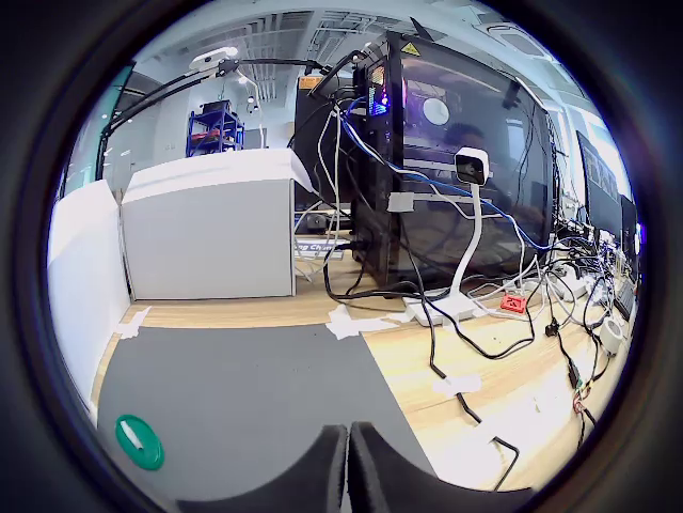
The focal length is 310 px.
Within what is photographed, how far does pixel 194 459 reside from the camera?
0.534 ft

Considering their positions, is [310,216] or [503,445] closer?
[503,445]

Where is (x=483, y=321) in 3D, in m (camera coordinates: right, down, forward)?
(0.216, 0.087, 0.416)

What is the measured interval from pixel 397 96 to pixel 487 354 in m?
0.39

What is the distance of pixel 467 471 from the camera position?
16.1 cm

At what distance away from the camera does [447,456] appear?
0.19 meters

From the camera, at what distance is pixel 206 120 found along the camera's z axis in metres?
3.95

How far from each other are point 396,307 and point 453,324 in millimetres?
99

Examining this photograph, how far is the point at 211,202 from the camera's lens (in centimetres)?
41.3

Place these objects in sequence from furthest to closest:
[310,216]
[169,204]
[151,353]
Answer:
[310,216] > [169,204] > [151,353]

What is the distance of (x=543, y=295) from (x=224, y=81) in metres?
6.24

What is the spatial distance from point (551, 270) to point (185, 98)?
5775 mm

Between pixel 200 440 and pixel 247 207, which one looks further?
pixel 247 207

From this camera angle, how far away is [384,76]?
1.267ft

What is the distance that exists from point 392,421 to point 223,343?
0.776 ft

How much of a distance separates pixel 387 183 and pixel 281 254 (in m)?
0.20

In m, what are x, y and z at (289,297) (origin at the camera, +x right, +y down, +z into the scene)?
(-0.090, 0.053, 0.494)

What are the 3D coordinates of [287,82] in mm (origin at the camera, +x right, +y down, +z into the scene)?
(-1164, -3716, 4860)

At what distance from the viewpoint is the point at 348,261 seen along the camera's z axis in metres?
0.66

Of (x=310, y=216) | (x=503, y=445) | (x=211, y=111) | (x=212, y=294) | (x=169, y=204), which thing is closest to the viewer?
(x=503, y=445)

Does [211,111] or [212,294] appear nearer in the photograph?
[212,294]

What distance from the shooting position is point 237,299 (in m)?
0.48

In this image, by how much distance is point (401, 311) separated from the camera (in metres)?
0.45
